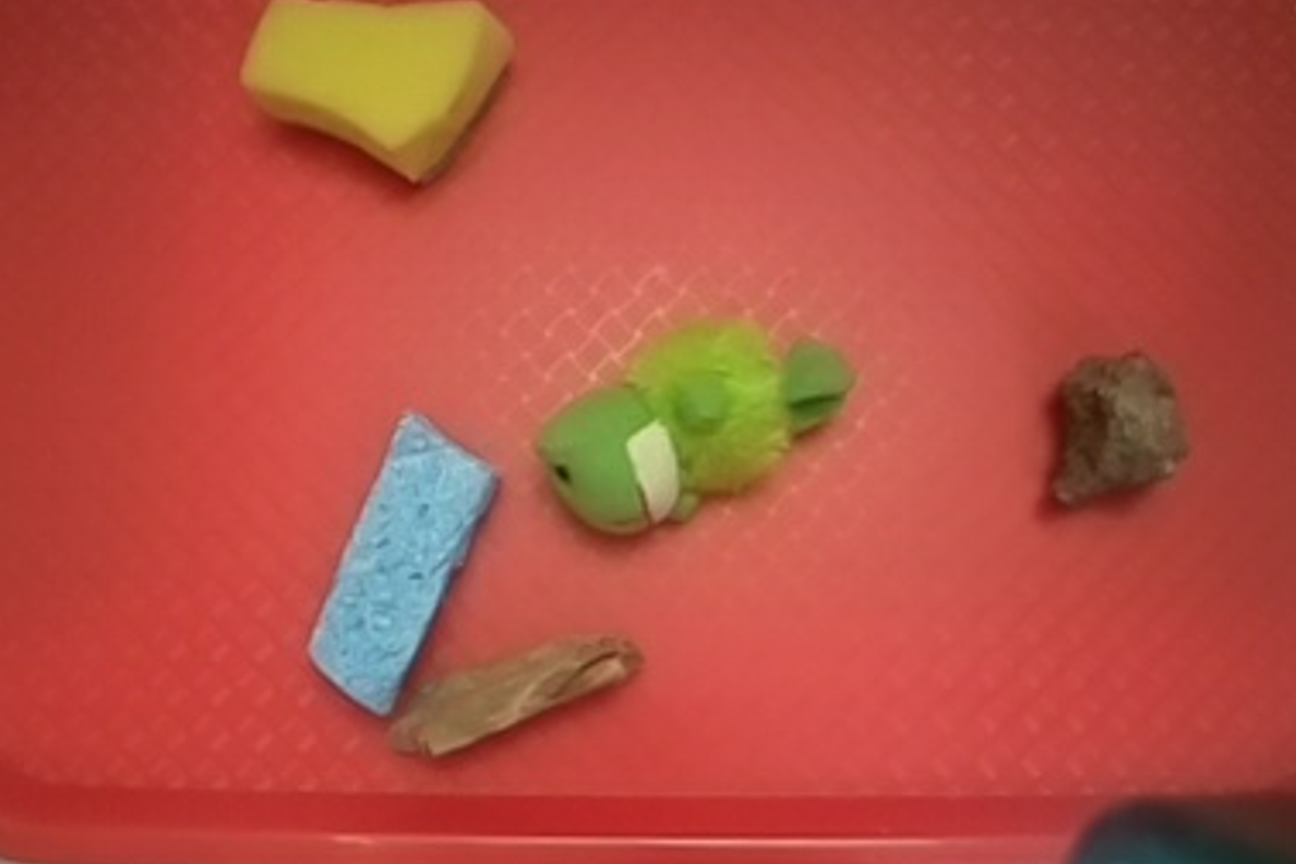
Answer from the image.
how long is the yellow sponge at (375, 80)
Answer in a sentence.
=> From one end to the other, the yellow sponge at (375, 80) is roughly 5.8 centimetres.
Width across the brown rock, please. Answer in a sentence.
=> The width across the brown rock works out to 3.2 centimetres.
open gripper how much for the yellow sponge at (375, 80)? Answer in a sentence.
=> A grasp on the yellow sponge at (375, 80) requires a jaw opening of about 3.6 centimetres.
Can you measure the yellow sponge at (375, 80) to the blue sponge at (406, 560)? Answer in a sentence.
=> The real-world distance between the yellow sponge at (375, 80) and the blue sponge at (406, 560) is approximately 11.5 centimetres.
